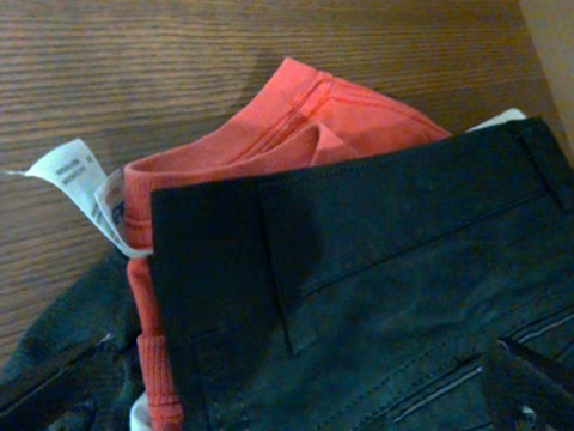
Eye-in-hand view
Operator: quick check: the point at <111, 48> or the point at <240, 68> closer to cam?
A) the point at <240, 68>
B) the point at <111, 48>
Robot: B
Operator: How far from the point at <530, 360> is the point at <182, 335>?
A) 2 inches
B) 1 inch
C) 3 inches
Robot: C
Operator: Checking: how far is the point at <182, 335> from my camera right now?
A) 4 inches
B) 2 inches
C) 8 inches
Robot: A
